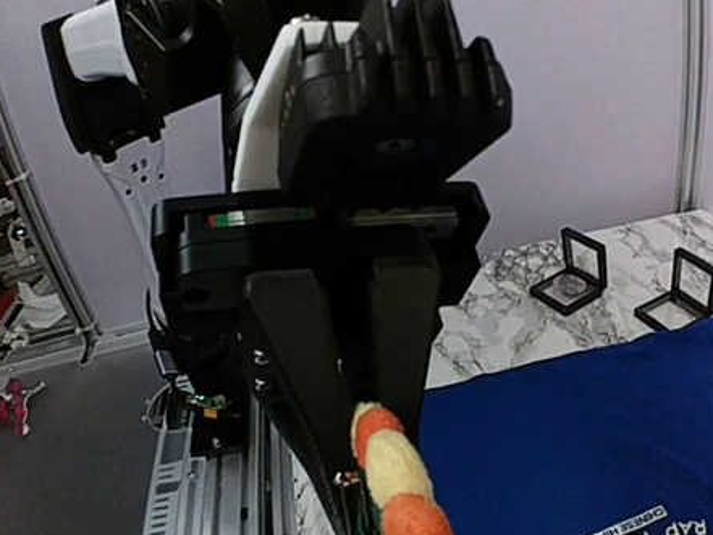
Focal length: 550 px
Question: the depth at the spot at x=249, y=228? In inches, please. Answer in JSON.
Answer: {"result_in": 5.8}

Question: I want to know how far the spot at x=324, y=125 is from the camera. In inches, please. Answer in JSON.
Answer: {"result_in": 3.3}

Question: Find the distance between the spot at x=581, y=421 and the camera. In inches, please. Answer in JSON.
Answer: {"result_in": 19.6}

